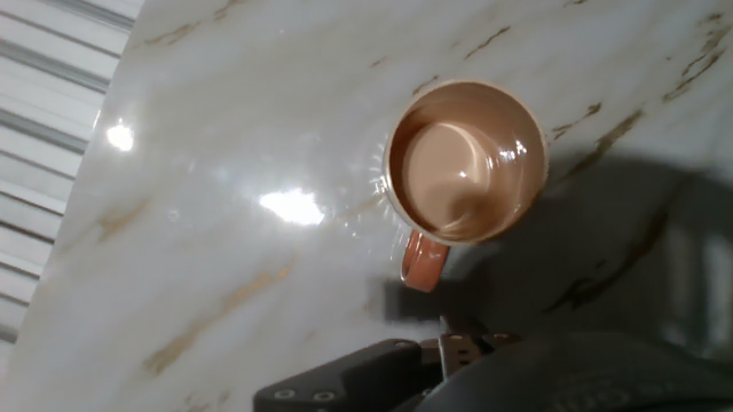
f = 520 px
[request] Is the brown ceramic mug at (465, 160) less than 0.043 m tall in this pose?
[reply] no
